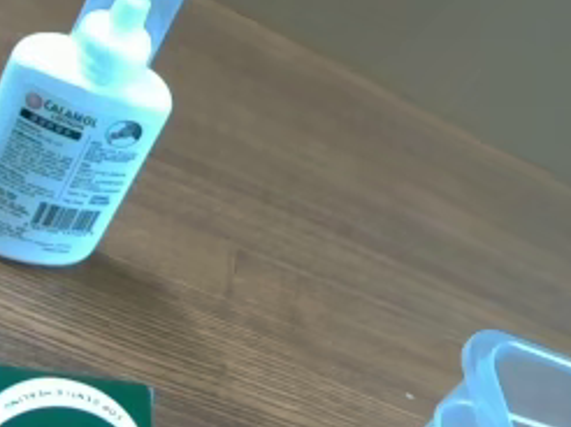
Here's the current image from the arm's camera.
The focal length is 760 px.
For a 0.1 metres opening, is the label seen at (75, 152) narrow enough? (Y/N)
Y
